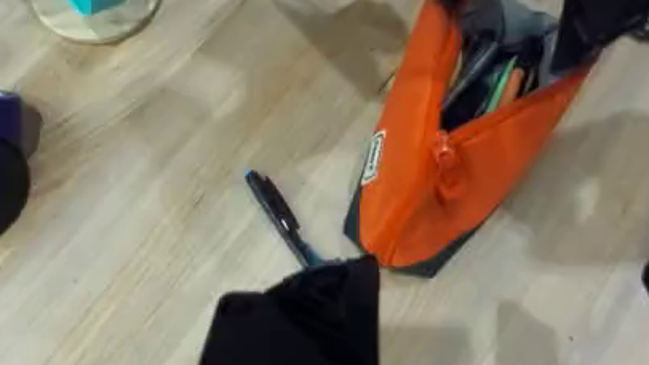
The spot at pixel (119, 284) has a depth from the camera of 42 cm.
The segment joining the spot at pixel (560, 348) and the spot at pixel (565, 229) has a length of 9 cm.
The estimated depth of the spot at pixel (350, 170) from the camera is 45 cm.
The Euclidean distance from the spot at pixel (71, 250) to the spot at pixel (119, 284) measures 4 cm.
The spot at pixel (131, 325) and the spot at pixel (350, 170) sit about 19 cm from each other.
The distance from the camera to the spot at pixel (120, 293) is 42 cm.
